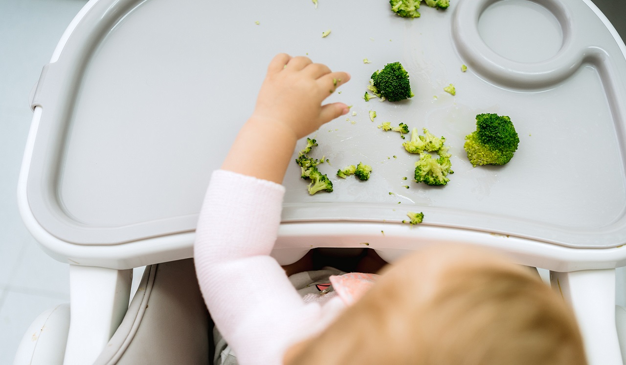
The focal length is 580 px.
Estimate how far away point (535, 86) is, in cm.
46.2
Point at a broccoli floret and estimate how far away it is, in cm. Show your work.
Position in the image: (491, 140)
Edge pixels: (471, 163), (510, 118)
Apparent size = sqrt((510 - 471)^2 + (163 - 118)^2) = 60 px
Actual size ≈ 4.4 cm
Depth = focal length * actual size / apparent size = 580 * 4.4 / 60 = 42.5 cm
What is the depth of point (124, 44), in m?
0.476
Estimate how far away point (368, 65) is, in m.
0.470
